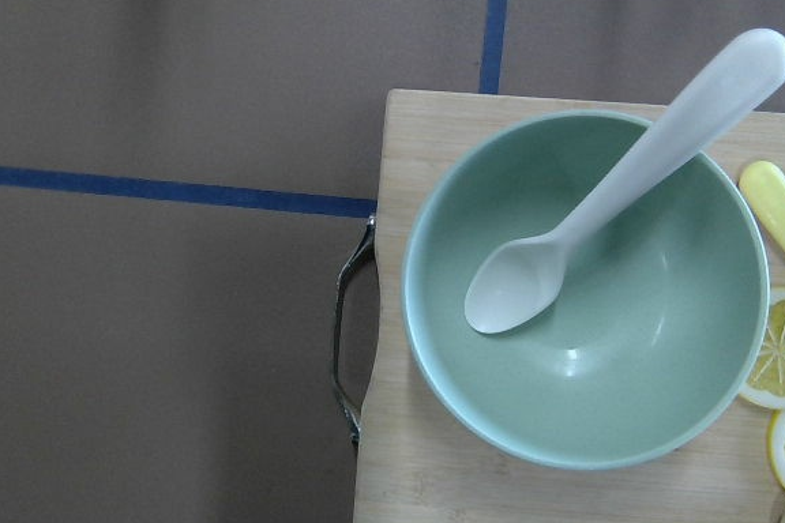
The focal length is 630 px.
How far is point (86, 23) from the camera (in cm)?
33.6
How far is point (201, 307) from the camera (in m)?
0.333
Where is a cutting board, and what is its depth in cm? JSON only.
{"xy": [544, 519], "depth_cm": 31.1}
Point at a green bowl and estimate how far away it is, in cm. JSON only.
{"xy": [586, 289], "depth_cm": 28.8}
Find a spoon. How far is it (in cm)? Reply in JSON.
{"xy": [638, 172], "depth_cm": 23.4}
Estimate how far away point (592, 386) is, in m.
0.275
